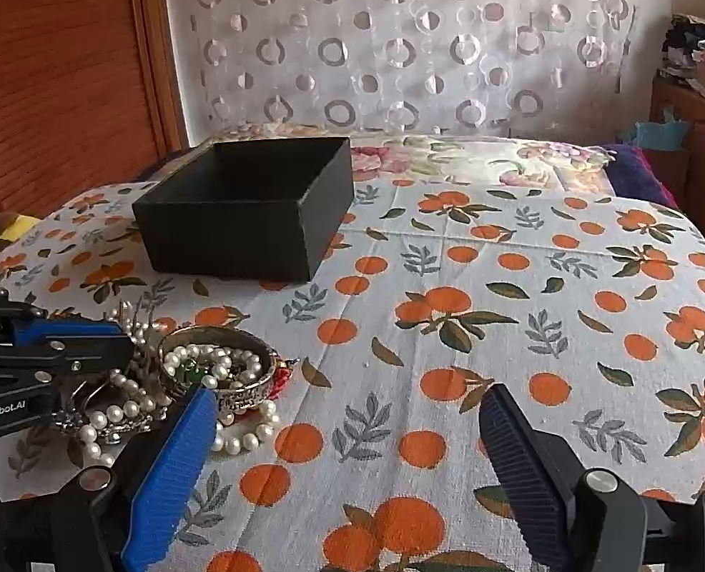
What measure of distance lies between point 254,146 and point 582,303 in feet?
0.945

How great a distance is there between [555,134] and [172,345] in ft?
7.125

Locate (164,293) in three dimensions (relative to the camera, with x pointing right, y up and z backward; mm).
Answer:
(-129, -5, -285)

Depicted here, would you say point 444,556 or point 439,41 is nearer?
point 444,556

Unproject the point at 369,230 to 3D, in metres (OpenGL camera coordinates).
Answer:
(0.013, 0.042, -0.331)

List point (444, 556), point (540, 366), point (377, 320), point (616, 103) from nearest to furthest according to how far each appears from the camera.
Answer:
point (444, 556) → point (540, 366) → point (377, 320) → point (616, 103)

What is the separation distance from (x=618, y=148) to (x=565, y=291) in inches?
51.12

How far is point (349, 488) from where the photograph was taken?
16.3 centimetres

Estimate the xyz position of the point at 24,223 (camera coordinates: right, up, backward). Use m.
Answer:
(-0.545, 0.102, -0.579)

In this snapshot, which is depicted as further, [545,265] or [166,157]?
[166,157]

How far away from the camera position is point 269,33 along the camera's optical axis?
1939mm

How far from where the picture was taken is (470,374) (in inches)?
8.16

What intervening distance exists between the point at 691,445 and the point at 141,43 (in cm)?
154.5

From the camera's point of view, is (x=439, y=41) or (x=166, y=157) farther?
(x=439, y=41)

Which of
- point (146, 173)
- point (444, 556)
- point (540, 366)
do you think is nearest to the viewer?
point (444, 556)

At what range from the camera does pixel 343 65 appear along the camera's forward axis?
6.494 ft

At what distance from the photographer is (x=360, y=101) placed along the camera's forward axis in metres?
2.069

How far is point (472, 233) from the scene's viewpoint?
1.039ft

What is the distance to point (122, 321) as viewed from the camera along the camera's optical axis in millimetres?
228

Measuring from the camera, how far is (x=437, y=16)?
1749mm

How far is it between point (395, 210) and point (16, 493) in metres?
0.330

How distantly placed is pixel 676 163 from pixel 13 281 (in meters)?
2.043

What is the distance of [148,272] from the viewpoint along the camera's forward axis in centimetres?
31.0
